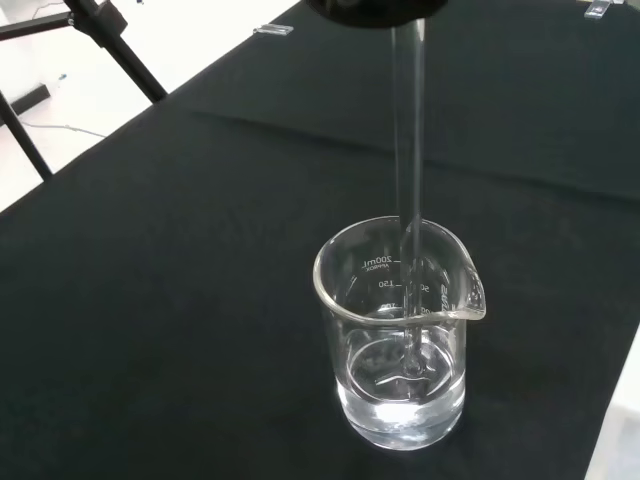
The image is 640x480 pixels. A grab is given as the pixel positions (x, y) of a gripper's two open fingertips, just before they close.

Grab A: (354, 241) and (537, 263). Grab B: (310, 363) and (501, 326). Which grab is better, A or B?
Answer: B

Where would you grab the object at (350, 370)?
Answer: [[305, 349], [495, 338]]

